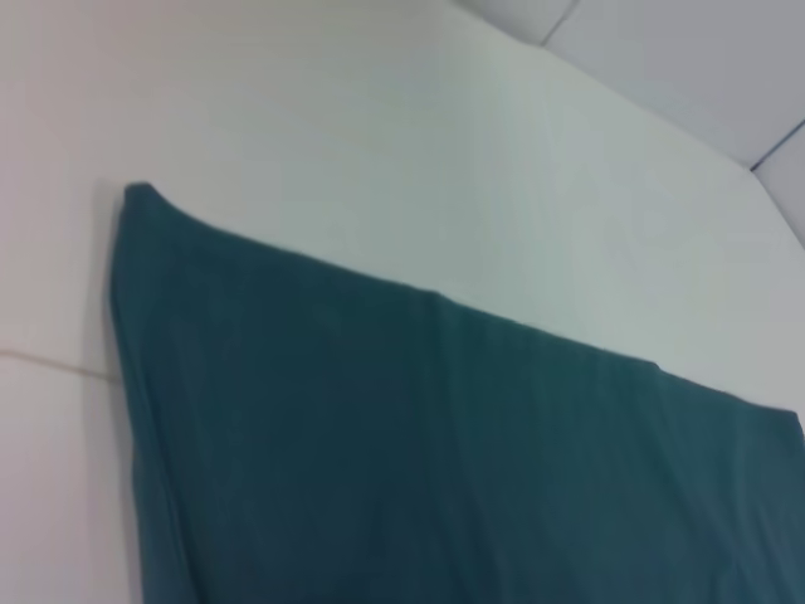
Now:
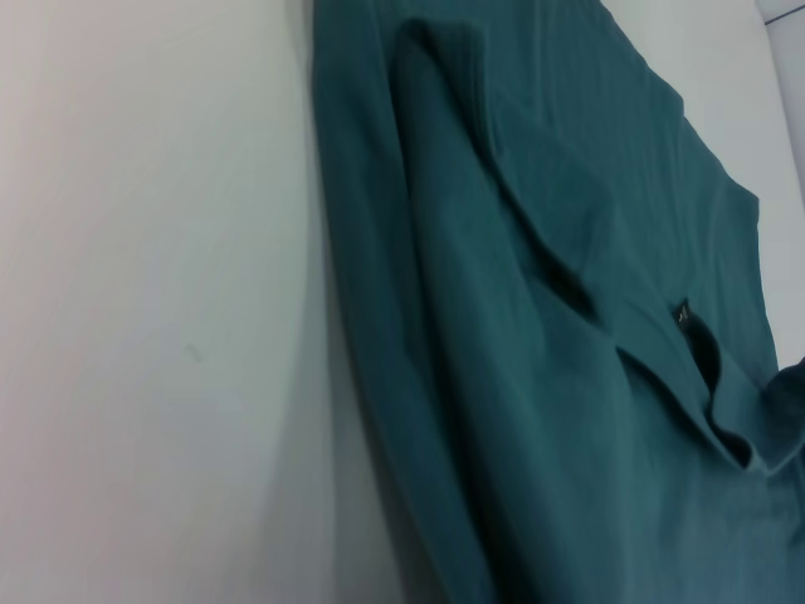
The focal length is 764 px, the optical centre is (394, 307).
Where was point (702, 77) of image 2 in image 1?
[677, 299]
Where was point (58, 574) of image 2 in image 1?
out of view
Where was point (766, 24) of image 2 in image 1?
[753, 170]
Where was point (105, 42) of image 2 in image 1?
out of view
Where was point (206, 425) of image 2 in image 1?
out of view
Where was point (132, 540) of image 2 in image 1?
out of view
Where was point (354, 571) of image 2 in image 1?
out of view
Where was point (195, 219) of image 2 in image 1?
out of view
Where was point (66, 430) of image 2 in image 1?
out of view
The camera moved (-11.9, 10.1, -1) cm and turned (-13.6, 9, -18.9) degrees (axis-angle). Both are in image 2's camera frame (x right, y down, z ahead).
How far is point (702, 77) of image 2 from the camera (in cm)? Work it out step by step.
Same point in image 1: (677, 299)
Lens distortion: small
Without the rotation = (677, 299) rotated by (13.6, -9, 18.9) degrees = (569, 193)
Parallax in x = 569 − 702 = -133 px
Pixels from centre = 569 − 394 = 175 px
Depth = (focal length × move right − pixels from centre × move ahead) / parallax = (764 × (-11.9) − 175 × (-1)) / (-133) = (-9091.6 − (-175)) / (-133) = -8916.6 / (-133) = 67.0 cm
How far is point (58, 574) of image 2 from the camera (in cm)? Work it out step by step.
Same point in image 1: out of view, so can't triangulate
Depth by eye ≈ 14.4 cm
